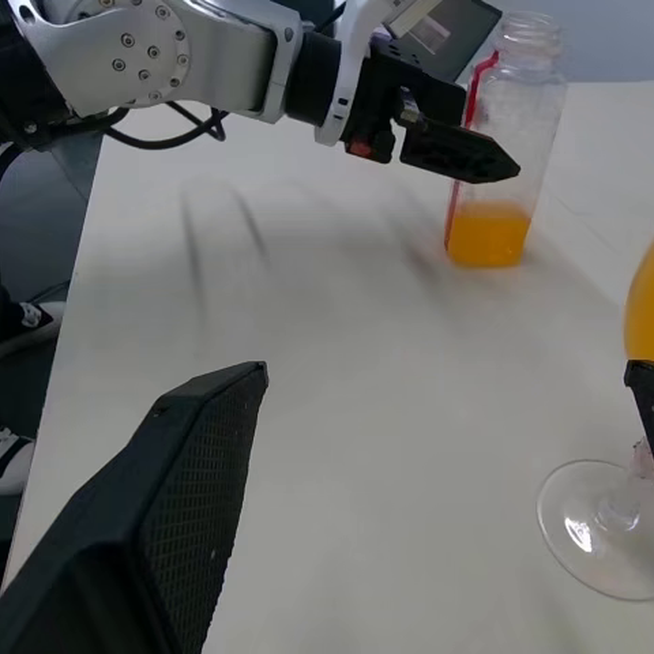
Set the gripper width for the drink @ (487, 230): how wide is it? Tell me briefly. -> Close to 5.4 centimetres.
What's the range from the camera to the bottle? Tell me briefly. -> Maybe 30.5 centimetres.
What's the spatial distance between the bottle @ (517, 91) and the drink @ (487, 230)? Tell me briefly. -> Somewhere around 9.2 centimetres.
